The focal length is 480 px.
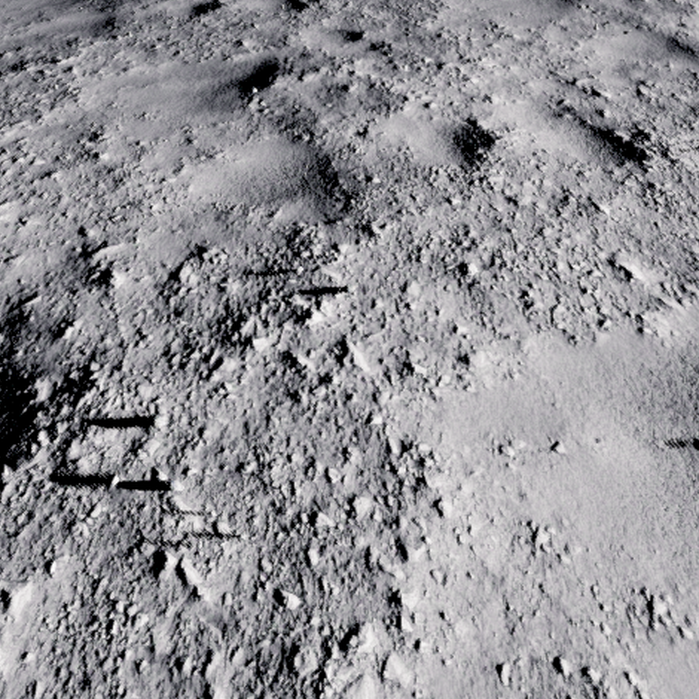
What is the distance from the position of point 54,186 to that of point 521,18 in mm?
4973

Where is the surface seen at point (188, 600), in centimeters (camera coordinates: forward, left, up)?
(142, 51, -79)

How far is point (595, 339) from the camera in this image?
2.33 meters

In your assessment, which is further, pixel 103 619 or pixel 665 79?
pixel 665 79

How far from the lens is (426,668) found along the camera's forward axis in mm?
1367

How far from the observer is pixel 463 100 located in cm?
395

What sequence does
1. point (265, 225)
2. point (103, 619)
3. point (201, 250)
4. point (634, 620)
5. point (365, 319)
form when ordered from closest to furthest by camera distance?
point (103, 619)
point (634, 620)
point (365, 319)
point (201, 250)
point (265, 225)

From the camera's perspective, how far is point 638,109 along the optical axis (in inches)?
160

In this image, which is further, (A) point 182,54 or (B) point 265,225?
(A) point 182,54

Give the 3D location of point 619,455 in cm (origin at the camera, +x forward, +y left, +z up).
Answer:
(192, -102, -41)

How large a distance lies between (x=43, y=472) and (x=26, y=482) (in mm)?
66

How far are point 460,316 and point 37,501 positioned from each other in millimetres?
1933

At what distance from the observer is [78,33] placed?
16.2 feet

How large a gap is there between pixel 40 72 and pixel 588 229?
4674 mm

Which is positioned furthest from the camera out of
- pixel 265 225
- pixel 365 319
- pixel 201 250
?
pixel 265 225

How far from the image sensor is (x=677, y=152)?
3.64 meters

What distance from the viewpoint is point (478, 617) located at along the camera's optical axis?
58.0 inches

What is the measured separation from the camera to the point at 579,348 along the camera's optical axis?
228cm

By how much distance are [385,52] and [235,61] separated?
1358 millimetres

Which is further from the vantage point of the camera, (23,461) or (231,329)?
(231,329)

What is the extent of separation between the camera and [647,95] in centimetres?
424

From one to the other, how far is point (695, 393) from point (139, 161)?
335 cm

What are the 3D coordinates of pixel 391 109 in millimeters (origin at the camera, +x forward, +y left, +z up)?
(3788, -302, 1830)
